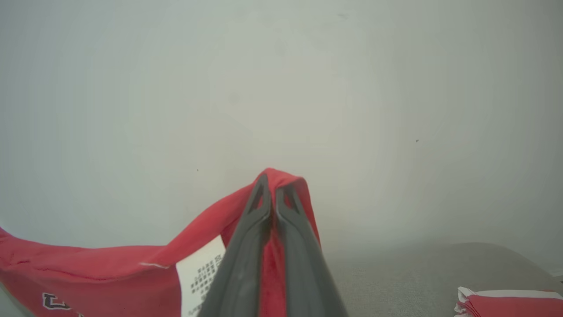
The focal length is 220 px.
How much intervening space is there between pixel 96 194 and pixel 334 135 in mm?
766

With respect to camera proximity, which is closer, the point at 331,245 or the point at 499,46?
the point at 499,46

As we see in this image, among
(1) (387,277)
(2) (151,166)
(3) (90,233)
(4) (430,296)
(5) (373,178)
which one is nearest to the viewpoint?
(4) (430,296)

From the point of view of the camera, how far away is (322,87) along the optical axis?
1.691ft

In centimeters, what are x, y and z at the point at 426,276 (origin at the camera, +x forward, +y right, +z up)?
(38.9, 26.8, -19.0)

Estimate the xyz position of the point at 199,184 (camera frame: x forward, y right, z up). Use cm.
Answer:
(62.8, -23.9, -3.1)

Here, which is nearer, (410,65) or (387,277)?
(387,277)

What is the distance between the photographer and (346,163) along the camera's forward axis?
0.554 m

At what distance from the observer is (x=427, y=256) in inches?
17.29

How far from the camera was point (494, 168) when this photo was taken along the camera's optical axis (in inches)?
20.10

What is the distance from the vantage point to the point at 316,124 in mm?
539

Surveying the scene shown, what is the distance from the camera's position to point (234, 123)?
0.568 meters

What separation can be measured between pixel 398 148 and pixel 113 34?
733mm

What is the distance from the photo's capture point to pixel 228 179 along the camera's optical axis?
611mm

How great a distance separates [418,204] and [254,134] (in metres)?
0.469

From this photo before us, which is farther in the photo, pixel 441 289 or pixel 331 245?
pixel 331 245

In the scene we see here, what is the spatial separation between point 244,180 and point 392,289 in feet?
1.377

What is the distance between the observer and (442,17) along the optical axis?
0.409 m

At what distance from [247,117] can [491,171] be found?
2.040 ft

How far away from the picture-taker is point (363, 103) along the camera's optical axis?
511 mm

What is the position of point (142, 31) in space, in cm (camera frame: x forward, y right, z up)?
(47.9, -31.6, 32.3)

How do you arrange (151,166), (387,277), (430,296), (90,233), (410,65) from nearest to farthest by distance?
(430,296)
(387,277)
(410,65)
(151,166)
(90,233)

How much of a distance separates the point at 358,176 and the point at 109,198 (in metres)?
0.767
